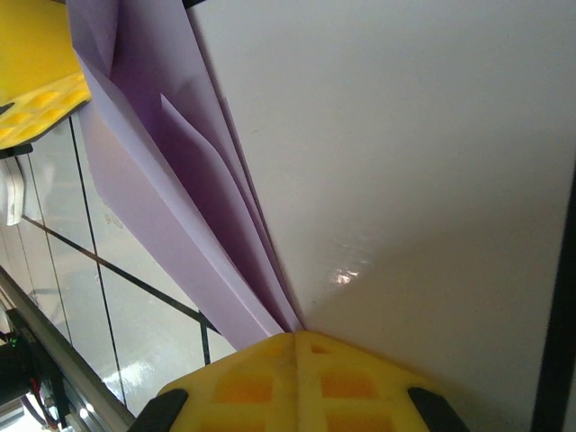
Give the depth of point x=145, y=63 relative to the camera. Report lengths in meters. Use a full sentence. The z-distance from the camera to point x=145, y=63 is 0.108 metres.
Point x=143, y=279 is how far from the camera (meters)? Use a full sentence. The range from the camera to point x=143, y=279 is 0.157 metres.
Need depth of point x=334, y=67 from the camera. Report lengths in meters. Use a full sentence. Judging by eye, point x=334, y=67 is 0.070 metres from the camera.
